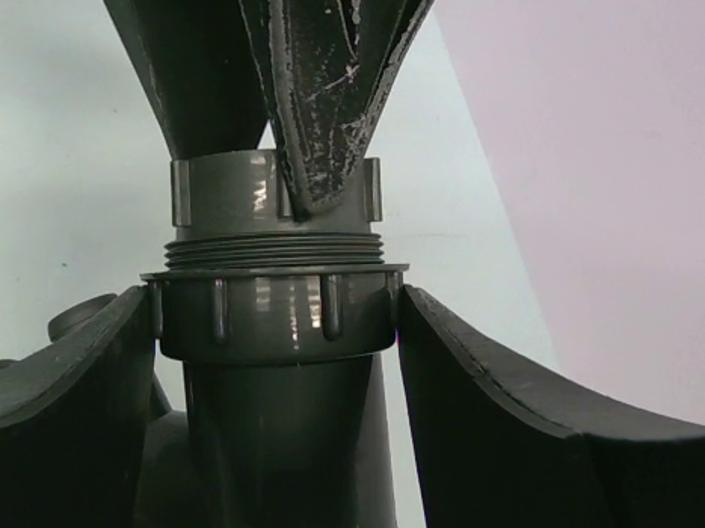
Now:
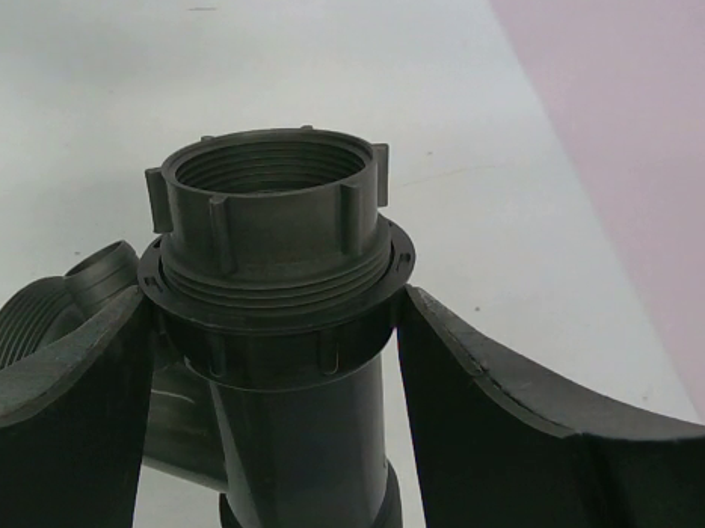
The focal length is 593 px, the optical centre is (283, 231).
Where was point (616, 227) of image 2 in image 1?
[552, 305]
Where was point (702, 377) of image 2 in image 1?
hidden
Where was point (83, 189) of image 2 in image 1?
[76, 201]
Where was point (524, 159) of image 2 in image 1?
[479, 231]
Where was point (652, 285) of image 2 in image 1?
[579, 364]
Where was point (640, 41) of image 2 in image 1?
[592, 142]
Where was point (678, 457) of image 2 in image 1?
on the gripper
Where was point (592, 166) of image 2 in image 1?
[537, 247]
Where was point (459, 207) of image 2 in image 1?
[419, 268]
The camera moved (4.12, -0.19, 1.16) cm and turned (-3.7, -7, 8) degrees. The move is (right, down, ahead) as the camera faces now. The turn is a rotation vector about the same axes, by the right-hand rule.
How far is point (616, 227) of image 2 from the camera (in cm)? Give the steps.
In image 1: (552, 305)
Lens distortion: small
Without the rotation = (552, 305) rotated by (3.7, 7, -8) degrees = (649, 224)
Shift in x = 649 − 616 = 33 px
Pixels from centre = 649 − 283 = 366 px
Depth = (focal length × move right − pixels from centre × move ahead) / shift = (593 × 4.12 − 366 × 1.16) / 33 = (2443.16 − 424.56) / 33 = 2018.6 / 33 = 61.2 cm
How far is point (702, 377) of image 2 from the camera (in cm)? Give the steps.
In image 1: hidden, so can't triangulate
Depth ≈ 57.7 cm
